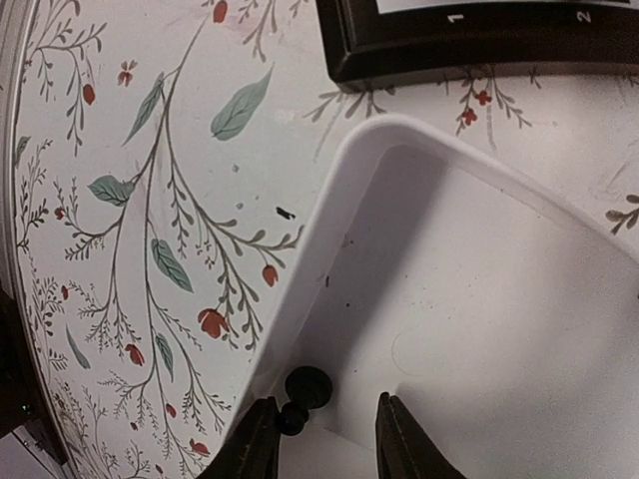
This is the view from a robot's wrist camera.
| camera-nearest of point (224, 322) and point (391, 410) | Point (391, 410). |
| nearer the camera, point (518, 147) or point (264, 162) | Point (518, 147). |
| distance camera to point (460, 377) | 9.3cm. |
